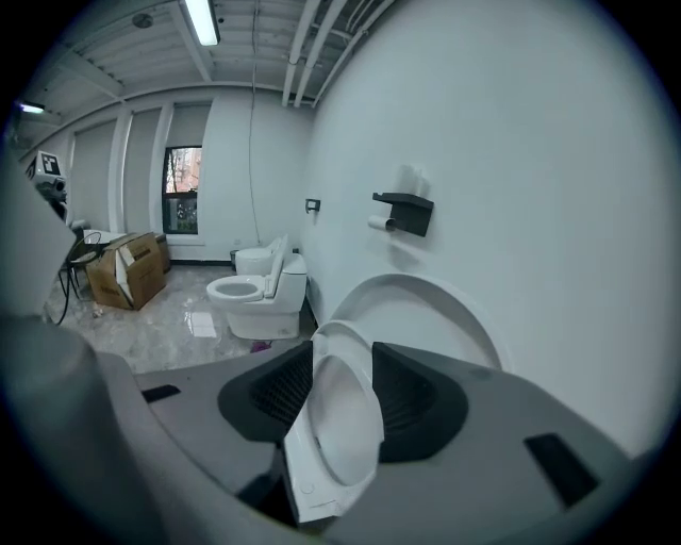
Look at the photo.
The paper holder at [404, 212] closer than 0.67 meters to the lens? yes
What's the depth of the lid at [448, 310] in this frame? 17.7 centimeters
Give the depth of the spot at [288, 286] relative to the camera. 107.0 centimeters
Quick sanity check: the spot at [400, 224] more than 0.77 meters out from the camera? no
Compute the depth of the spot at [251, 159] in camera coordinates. 192.1 centimeters
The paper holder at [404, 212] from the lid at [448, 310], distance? 38.6 centimeters
